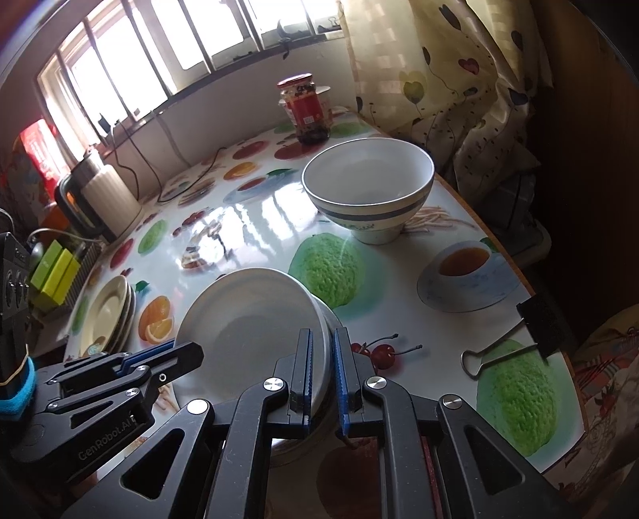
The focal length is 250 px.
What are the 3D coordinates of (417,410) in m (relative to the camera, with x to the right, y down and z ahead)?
(0.032, 0.046, 0.066)

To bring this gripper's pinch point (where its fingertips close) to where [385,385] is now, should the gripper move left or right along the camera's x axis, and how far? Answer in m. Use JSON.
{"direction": "right", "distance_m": 0.022}

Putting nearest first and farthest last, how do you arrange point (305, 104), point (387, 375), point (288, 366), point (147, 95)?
point (288, 366), point (387, 375), point (305, 104), point (147, 95)

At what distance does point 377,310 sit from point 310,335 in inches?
3.52

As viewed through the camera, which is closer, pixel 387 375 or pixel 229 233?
pixel 387 375

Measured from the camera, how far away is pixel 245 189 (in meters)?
0.38

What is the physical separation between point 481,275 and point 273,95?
0.64 metres

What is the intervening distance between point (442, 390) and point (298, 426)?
4.67 inches

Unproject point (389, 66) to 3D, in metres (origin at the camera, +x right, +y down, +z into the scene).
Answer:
(0.146, -0.426, 0.362)

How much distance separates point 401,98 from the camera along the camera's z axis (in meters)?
0.41

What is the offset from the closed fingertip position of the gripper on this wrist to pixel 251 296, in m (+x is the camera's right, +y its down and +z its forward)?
(-0.046, -0.020, 0.030)

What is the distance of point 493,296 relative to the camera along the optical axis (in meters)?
0.16

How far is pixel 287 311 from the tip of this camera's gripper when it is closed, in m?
0.03

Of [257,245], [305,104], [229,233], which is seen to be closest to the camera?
[257,245]

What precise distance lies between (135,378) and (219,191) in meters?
0.39

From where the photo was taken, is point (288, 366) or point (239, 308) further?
point (239, 308)

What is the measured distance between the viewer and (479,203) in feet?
1.54

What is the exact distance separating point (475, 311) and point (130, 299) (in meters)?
0.39

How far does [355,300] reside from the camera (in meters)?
0.20

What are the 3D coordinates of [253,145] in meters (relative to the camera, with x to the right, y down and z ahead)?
(-0.159, -0.308, 0.529)

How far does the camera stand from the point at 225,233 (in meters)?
0.32

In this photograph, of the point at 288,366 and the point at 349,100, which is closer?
the point at 288,366

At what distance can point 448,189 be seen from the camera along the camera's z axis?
0.25m

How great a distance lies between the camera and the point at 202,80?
0.45 metres

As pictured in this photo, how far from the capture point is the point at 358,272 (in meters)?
0.22

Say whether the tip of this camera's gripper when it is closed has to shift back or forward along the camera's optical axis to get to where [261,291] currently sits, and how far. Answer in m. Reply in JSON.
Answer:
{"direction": "forward", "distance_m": 0.027}

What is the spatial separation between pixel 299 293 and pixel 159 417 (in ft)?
0.66
